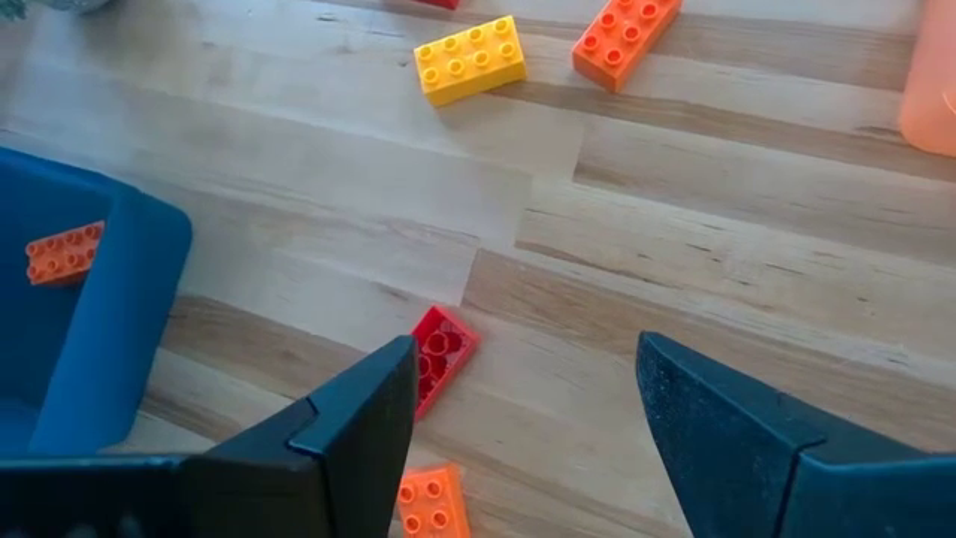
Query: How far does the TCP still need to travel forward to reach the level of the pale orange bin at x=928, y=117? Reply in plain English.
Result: The pale orange bin at x=928, y=117: 150 mm.
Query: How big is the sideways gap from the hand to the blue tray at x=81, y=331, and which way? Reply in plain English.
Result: Maybe 246 mm to the left.
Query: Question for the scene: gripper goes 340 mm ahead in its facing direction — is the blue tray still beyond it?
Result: No.
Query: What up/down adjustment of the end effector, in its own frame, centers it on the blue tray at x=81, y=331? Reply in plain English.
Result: Move the gripper 74 mm down.
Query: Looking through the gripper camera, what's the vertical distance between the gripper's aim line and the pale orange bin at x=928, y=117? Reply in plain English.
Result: Approximately 43 mm up.
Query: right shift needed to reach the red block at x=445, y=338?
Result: No.
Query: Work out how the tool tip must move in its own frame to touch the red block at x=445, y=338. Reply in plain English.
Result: You'd move 35 mm to the left, 77 mm down and 149 mm forward.
